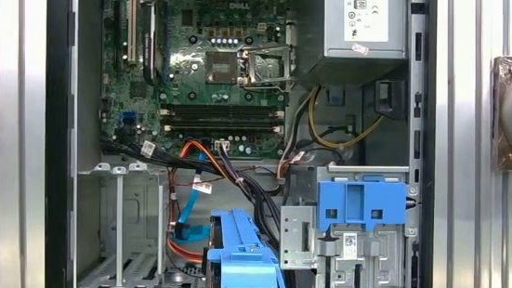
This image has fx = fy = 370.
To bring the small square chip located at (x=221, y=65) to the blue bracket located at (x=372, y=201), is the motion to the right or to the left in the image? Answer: Right
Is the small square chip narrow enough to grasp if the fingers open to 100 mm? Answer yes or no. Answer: Yes
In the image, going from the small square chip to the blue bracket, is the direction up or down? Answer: Down
